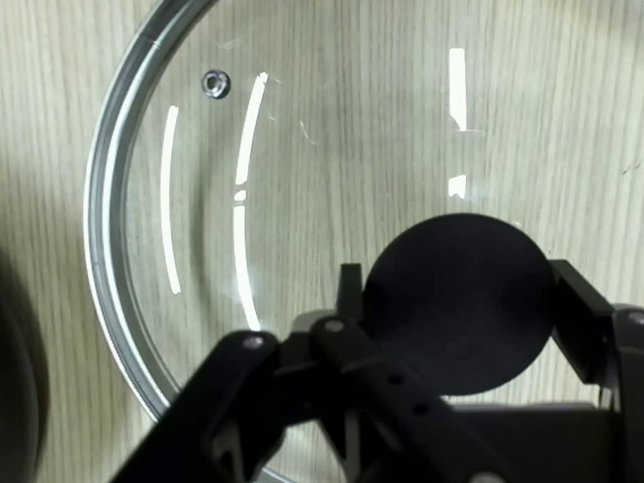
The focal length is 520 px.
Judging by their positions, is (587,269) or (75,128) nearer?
(587,269)

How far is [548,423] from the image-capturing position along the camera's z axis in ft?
0.288

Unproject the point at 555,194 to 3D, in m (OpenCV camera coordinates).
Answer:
(0.105, -0.021, 0.224)

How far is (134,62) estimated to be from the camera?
0.618ft

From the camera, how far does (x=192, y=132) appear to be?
0.245 metres

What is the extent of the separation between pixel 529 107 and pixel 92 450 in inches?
10.83

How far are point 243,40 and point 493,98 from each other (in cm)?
11.5

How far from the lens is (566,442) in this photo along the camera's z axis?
0.084m

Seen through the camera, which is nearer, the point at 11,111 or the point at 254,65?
the point at 254,65

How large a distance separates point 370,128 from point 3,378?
0.194 m

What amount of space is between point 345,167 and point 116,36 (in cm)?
12.1

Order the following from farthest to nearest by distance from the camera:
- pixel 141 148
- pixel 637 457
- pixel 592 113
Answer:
1. pixel 141 148
2. pixel 592 113
3. pixel 637 457

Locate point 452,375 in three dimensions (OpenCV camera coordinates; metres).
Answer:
(0.039, 0.040, 0.152)

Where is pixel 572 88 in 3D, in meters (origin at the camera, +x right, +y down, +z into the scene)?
(0.109, -0.067, 0.216)

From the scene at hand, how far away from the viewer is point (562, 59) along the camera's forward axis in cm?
21.5

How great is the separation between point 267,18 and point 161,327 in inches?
6.13

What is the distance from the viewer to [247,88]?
0.779 ft

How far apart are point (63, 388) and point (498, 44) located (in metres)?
0.270

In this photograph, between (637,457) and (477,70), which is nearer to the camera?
(637,457)

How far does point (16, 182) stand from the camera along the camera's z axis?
0.860 feet

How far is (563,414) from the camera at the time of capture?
9.0 centimetres

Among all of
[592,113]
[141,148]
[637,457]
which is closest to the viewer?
[637,457]

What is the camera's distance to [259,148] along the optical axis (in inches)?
9.50
